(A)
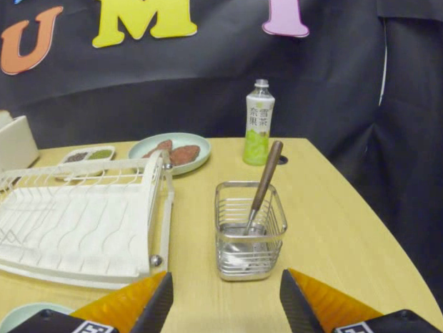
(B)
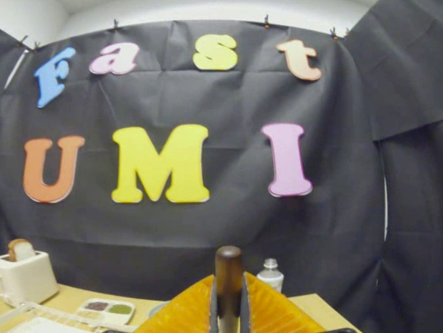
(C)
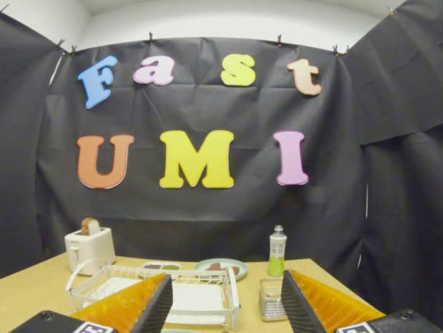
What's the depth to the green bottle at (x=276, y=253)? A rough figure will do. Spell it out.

Seventy-four centimetres.

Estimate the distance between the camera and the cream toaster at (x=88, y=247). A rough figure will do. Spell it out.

Sixty-three centimetres.

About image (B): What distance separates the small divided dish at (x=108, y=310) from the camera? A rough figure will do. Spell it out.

Forty-seven centimetres.

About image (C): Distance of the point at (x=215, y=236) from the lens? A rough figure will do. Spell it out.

One hundred two centimetres.

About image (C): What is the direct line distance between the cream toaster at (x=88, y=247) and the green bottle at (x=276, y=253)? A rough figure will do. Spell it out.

Sixty-five centimetres.

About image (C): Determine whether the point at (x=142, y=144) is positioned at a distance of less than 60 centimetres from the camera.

No.

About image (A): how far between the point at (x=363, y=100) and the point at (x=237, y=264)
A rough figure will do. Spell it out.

Eighty-seven centimetres.

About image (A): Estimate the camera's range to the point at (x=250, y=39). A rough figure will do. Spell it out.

Sixty-three centimetres.

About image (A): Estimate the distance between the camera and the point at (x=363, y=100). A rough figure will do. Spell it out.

Seventy-six centimetres.

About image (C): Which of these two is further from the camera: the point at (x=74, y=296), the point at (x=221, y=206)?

The point at (x=221, y=206).

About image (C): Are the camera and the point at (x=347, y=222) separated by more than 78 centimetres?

Yes.

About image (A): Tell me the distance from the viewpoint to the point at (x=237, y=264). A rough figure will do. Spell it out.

Twenty-five centimetres.

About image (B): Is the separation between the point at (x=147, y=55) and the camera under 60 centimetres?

No.

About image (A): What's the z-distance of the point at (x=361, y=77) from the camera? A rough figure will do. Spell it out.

Seventy-one centimetres.

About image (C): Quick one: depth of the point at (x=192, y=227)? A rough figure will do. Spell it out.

One hundred two centimetres.

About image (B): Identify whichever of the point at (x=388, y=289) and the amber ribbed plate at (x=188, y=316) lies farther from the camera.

The point at (x=388, y=289).

